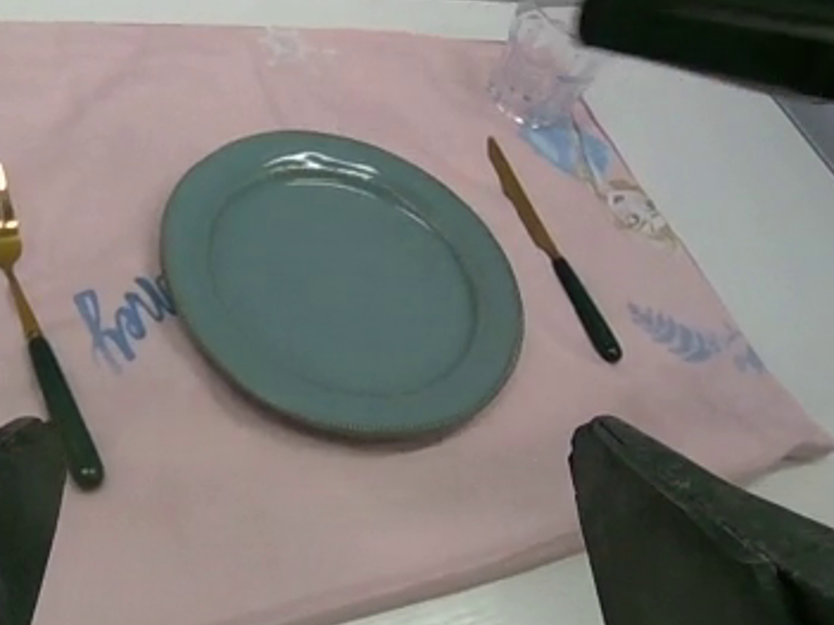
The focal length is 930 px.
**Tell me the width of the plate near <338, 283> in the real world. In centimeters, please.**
My estimate is 21.7 cm.

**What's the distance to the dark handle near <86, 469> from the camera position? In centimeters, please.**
Around 42.3 cm.

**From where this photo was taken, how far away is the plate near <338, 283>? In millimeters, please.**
The plate near <338, 283> sits about 542 mm away.

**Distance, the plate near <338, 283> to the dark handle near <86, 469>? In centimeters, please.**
About 18.7 cm, straight-line.

